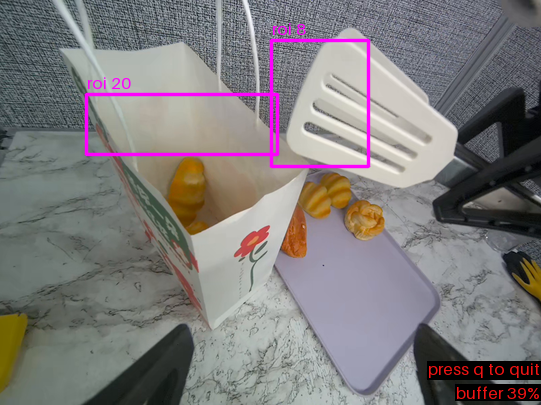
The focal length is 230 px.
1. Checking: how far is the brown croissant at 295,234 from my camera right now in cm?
The camera is 42.4 centimeters from the brown croissant at 295,234.
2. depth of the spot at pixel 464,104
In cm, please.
Roughly 70.0 centimeters.
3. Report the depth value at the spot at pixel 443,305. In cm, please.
It's about 41.9 centimeters away.
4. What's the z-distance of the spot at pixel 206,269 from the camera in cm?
Roughly 19.2 centimeters.
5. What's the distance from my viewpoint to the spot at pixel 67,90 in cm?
Around 51.1 centimeters.
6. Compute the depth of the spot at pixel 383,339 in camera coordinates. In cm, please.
Around 36.5 centimeters.
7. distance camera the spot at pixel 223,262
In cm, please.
It's about 20.5 centimeters away.
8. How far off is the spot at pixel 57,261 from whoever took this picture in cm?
Roughly 37.8 centimeters from the viewpoint.
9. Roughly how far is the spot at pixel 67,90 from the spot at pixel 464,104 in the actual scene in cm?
Looks like 108.1 centimeters.
